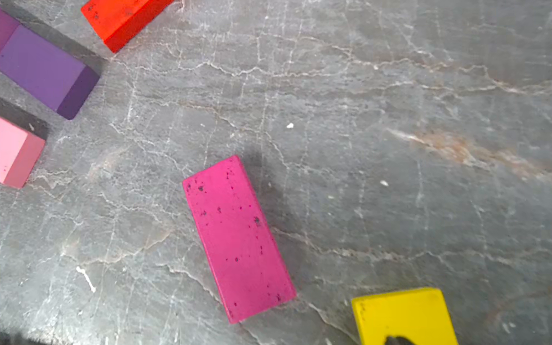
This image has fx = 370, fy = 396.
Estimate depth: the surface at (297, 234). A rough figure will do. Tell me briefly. Roughly 17 cm from the viewpoint.
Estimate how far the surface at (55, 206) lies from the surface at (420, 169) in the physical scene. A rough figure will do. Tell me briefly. Around 18 cm, point to point.
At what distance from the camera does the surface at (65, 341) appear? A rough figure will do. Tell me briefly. Roughly 17 cm from the viewpoint.
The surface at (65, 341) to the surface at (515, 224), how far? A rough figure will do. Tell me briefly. Looks like 20 cm.
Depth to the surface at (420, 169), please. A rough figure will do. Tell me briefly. Its depth is about 17 cm.
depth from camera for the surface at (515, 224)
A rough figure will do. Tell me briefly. I'd say 17 cm.
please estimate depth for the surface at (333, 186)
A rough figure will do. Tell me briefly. Somewhere near 17 cm.
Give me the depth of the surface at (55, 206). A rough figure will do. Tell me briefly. Roughly 18 cm.
